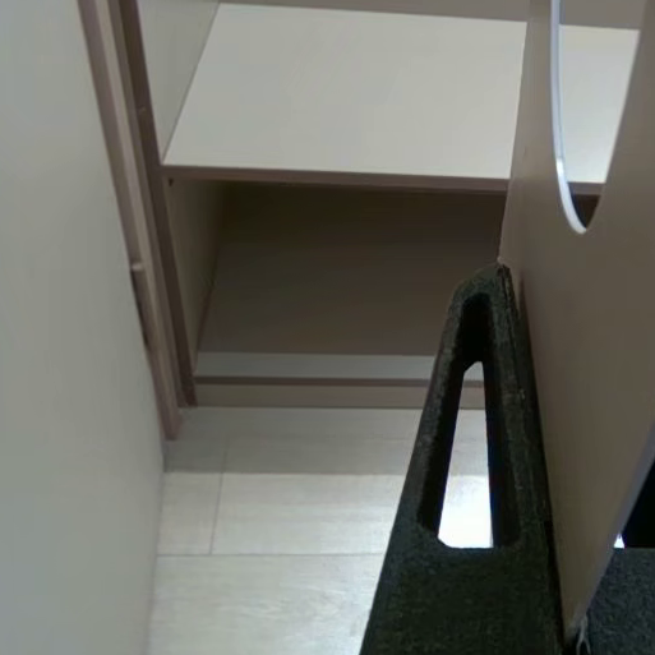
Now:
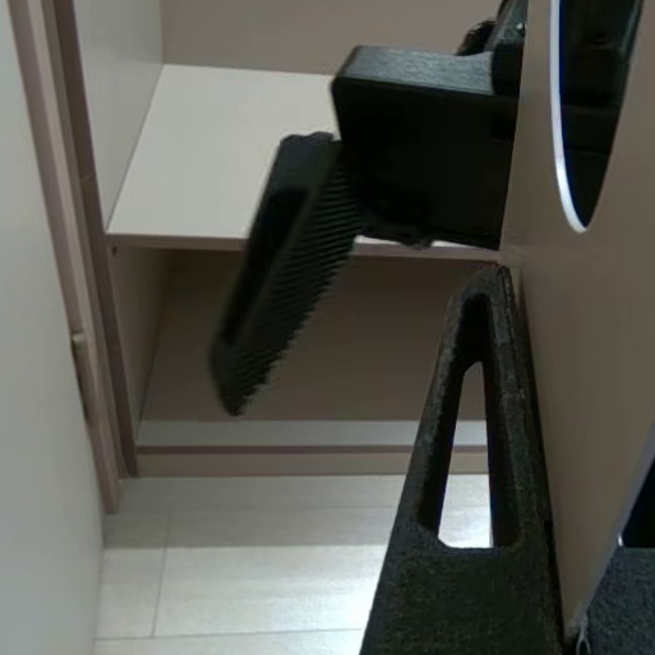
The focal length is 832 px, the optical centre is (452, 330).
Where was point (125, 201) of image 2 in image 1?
[181, 133]
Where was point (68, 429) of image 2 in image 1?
[128, 352]
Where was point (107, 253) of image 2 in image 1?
[164, 184]
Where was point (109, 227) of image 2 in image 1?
[165, 159]
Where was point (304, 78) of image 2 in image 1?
[357, 16]
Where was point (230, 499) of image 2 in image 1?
[284, 429]
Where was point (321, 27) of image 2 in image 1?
out of view
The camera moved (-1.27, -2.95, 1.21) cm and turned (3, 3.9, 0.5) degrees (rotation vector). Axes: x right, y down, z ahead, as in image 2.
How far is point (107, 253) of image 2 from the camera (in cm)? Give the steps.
Same point in image 1: (164, 184)
Lens distortion: small
Without the rotation = (164, 184) rotated by (-3, -3.9, -0.5) degrees = (100, 228)
Shift in y = 228 - 253 = -25 px
Pixels from centre = 228 - 330 = -102 px
Depth = (focal length * move down - pixels from centre * move ahead) / shift = (832 * (-2.95) - (-102) * 1.21) / (-25) = (-2454.4 - (-123.42)) / (-25) = -2330.98 / (-25) = 93.2 cm
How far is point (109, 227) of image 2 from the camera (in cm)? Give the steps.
Same point in image 1: (165, 159)
Lens distortion: small
Without the rotation = (165, 159) rotated by (-3, -3.9, -0.5) degrees = (102, 203)
Shift in y = 203 - 227 = -24 px
Pixels from centre = 203 - 330 = -127 px
Depth = (focal length * move down - pixels from centre * move ahead) / shift = (832 * (-2.95) - (-127) * 1.21) / (-24) = (-2454.4 - (-153.67)) / (-24) = -2300.73 / (-24) = 95.9 cm
